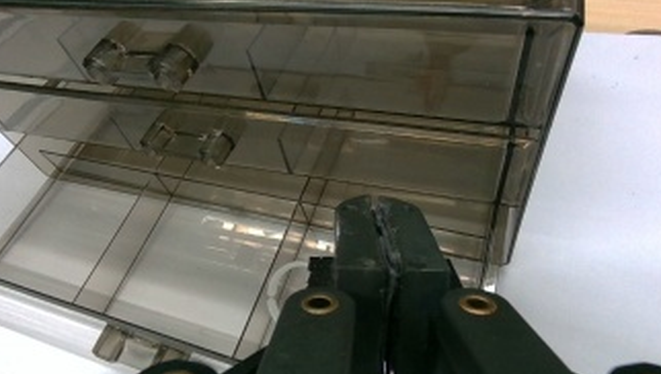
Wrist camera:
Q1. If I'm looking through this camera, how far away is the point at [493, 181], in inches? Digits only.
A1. 5

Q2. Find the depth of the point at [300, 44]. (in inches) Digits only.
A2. 5

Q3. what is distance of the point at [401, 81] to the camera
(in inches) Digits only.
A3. 5

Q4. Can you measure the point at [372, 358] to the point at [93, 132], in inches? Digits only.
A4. 6

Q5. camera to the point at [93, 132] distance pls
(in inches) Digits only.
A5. 7

